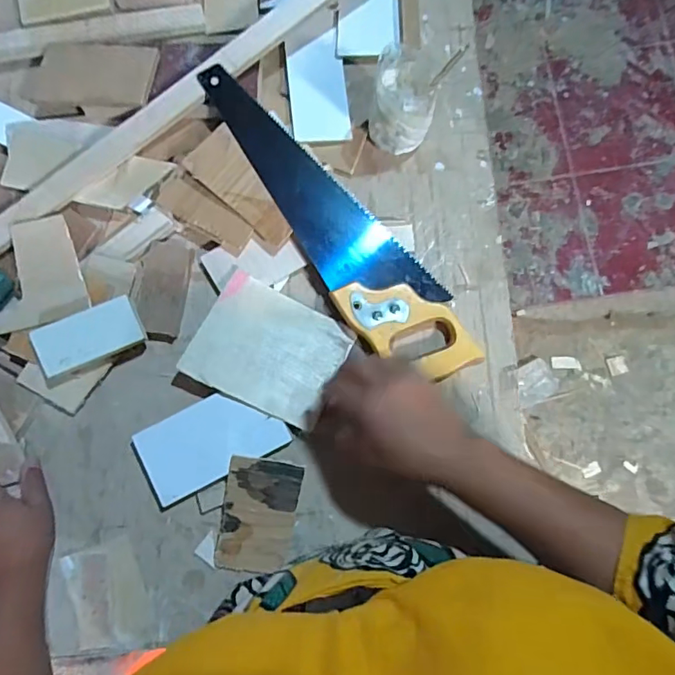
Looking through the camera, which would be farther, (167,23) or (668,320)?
(668,320)

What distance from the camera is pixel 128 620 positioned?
1.615ft

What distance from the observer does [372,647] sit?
9.49 inches

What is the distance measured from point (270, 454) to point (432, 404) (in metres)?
0.186

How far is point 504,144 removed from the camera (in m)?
1.174

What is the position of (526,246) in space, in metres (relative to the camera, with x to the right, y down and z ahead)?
(0.428, -0.206, 1.137)

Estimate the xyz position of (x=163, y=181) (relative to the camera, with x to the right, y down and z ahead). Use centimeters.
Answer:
(-18.6, -16.6, 53.4)

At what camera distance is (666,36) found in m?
1.175

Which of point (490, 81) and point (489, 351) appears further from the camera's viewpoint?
point (490, 81)

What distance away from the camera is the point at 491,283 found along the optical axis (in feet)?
1.796

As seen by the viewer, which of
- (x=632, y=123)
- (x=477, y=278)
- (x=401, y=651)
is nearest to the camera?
(x=401, y=651)

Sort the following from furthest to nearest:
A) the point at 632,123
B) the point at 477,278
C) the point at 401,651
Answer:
the point at 632,123, the point at 477,278, the point at 401,651

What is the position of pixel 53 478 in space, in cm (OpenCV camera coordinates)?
(-29.1, 14.5, 51.4)

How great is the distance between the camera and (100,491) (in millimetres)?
516

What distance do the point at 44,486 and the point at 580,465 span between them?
1.117 metres

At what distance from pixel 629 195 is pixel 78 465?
120.5cm

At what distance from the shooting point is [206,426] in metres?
0.507

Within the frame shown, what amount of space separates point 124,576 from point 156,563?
0.032 meters

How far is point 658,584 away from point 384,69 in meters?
0.477

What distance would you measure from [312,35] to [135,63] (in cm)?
20.0

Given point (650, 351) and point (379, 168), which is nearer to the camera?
point (379, 168)

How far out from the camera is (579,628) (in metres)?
0.225

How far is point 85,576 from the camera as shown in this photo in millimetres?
490
